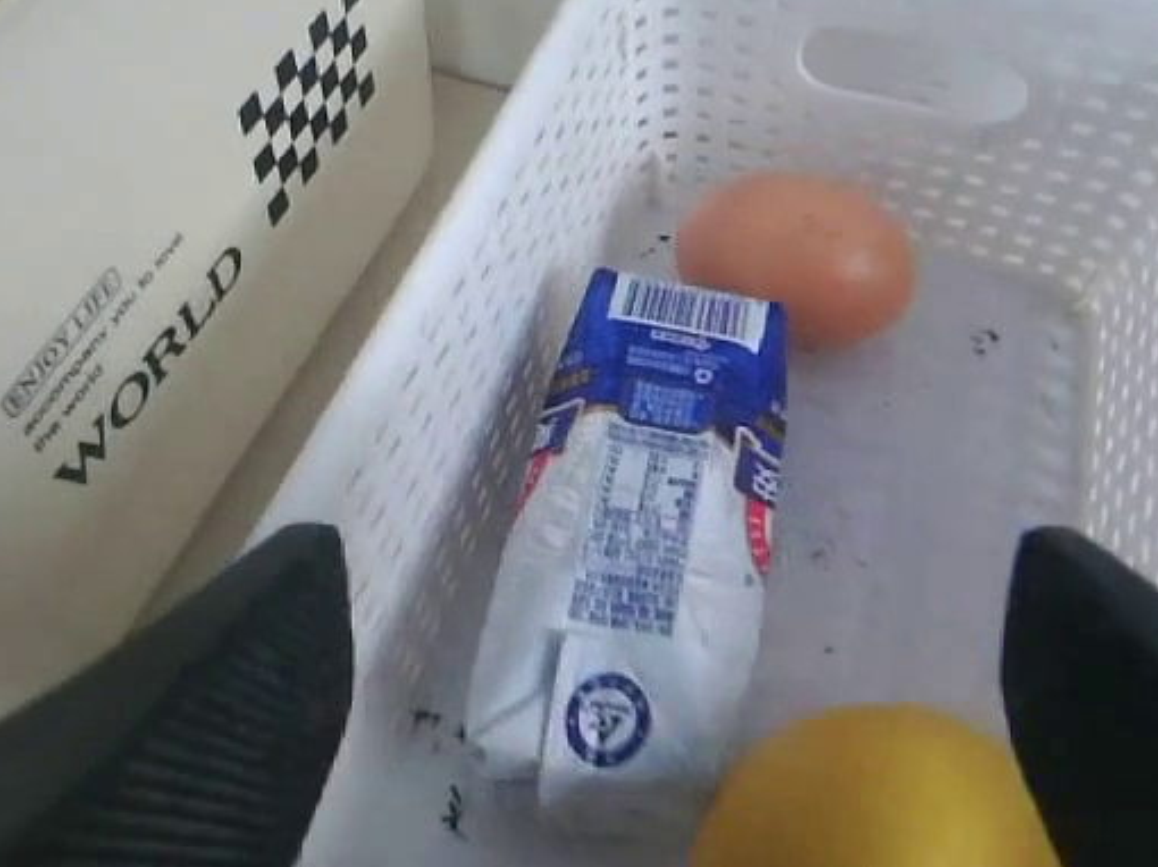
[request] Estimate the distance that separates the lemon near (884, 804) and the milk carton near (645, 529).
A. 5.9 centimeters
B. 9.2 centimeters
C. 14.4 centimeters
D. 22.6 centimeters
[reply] A
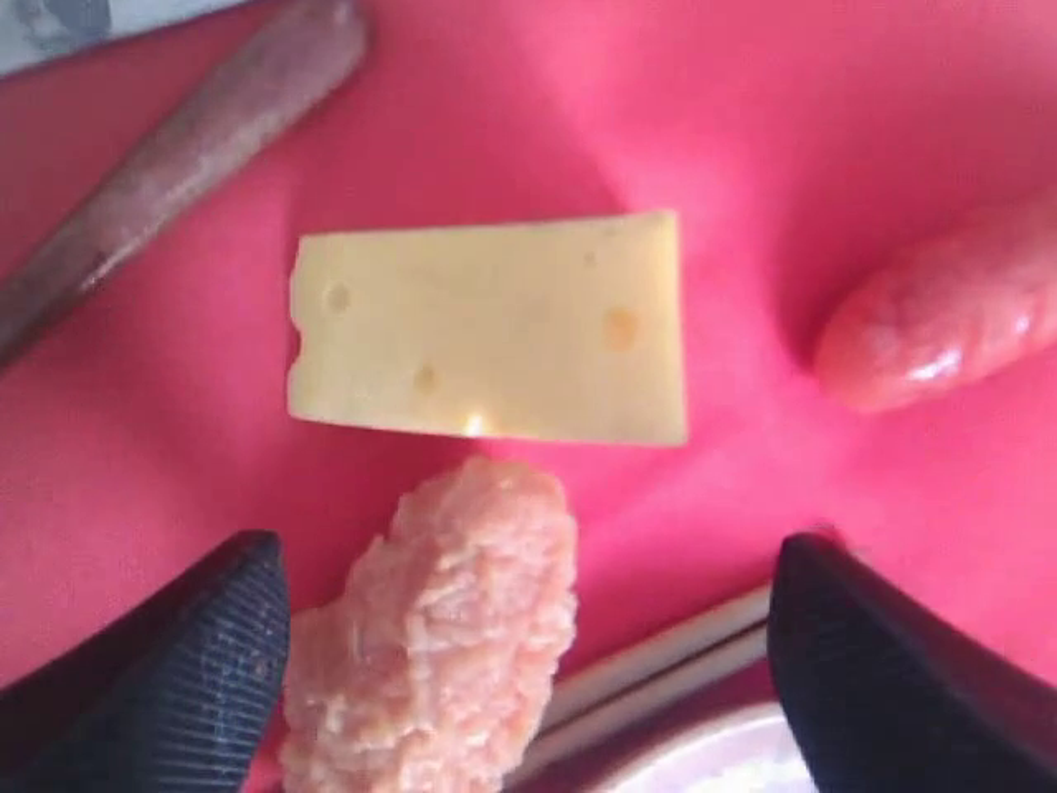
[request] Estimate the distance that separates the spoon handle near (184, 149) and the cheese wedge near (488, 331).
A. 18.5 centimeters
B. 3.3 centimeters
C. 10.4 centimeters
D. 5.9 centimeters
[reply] D
